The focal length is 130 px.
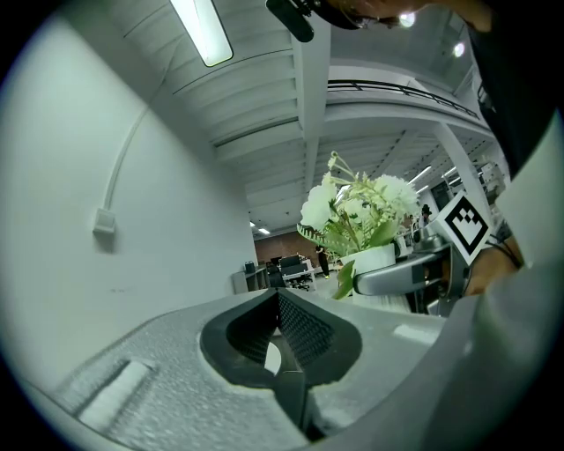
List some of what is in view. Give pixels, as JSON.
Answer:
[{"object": "bouquet", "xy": [357, 210]}]

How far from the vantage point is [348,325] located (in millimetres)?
53

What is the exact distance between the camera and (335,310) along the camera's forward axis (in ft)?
0.225

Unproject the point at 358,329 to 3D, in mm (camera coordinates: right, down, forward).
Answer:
(36, 51, 49)

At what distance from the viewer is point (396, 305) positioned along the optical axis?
107 millimetres

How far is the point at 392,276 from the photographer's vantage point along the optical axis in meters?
0.112

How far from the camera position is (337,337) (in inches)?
1.84

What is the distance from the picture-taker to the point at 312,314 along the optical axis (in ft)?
0.211

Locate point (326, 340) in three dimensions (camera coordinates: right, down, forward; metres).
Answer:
(0.022, 0.058, 0.051)

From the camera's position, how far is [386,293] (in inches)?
4.51

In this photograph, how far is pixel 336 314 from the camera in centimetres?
6.4
